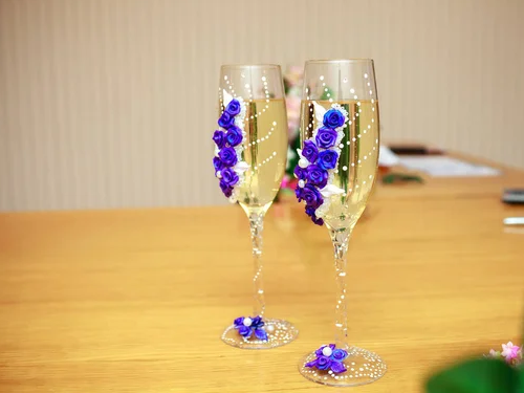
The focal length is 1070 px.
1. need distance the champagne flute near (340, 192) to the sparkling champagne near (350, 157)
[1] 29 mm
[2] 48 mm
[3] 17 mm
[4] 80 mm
[1]
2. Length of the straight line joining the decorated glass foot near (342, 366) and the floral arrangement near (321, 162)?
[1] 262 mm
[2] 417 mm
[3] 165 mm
[3]
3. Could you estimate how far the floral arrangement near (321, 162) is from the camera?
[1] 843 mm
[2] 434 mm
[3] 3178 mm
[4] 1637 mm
[1]
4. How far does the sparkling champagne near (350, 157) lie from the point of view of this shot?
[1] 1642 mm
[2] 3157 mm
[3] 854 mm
[3]
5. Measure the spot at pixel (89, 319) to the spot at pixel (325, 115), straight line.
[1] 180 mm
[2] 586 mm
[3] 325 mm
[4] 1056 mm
[3]
